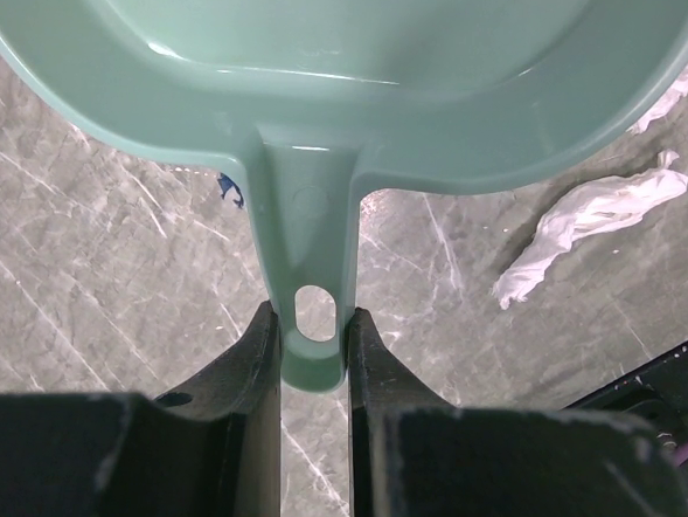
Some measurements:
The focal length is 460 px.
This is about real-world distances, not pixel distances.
**distance from pixel (x=606, y=356) to pixel (x=530, y=371)?**
44 millimetres

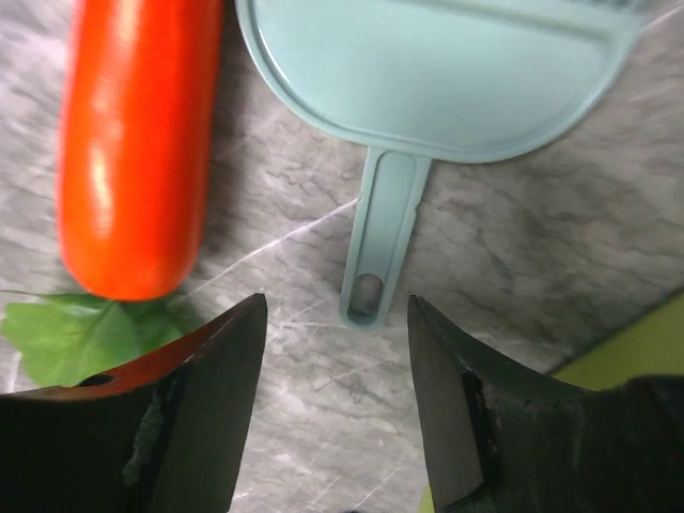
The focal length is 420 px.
**distance from pixel (x=81, y=66) to pixel (x=418, y=120)?**
104 millimetres

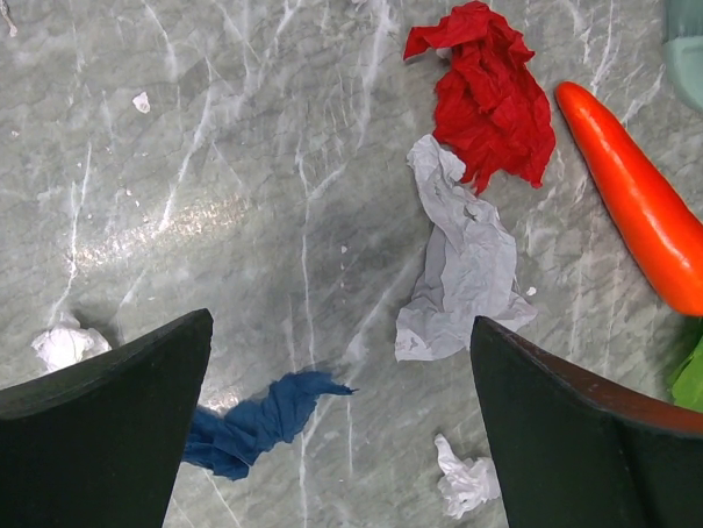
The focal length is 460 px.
**distance from pixel (x=91, y=280) to pixel (x=681, y=254)?**
346 millimetres

